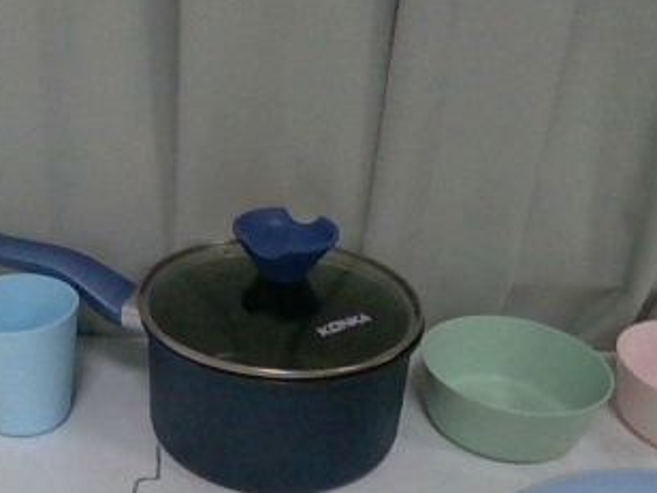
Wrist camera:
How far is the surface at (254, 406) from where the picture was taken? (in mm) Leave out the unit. 452
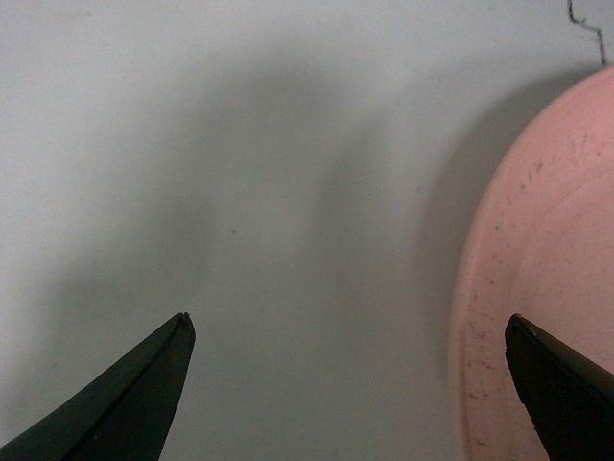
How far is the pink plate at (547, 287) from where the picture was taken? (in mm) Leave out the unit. 120
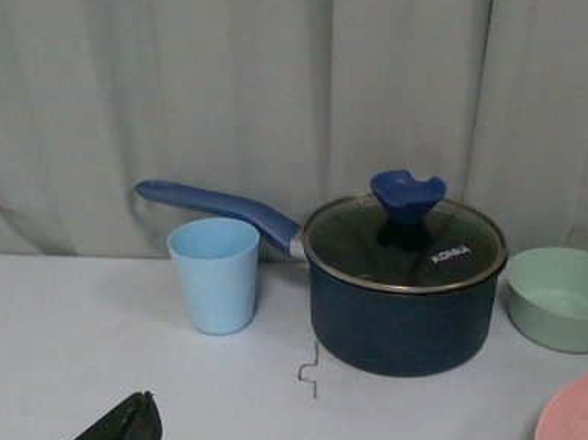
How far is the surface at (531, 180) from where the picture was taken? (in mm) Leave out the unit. 558
